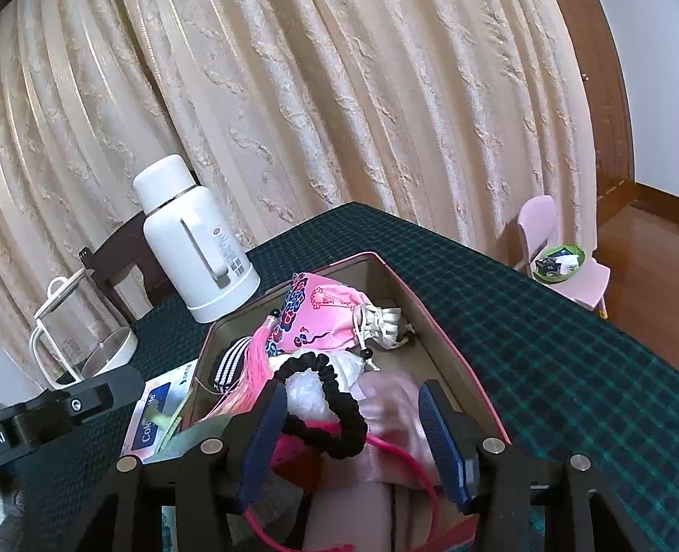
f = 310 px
In terms of distance from the camera, by what margin does pixel (x=394, y=204) exceed the red-rimmed box @ (x=458, y=354)? (in centimetres)

63.6

Is it more than 45 cm from the camera to the pink chair? Answer yes or no.

Yes

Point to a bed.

Not in view

Where in the image can you see a white thermos jug?

(x=198, y=250)

What's the distance from my viewpoint to pixel (x=562, y=212)? (in centimetres)

102.8

How far does the camera sit from pixel (x=411, y=506)? (in centimetres)

12.5

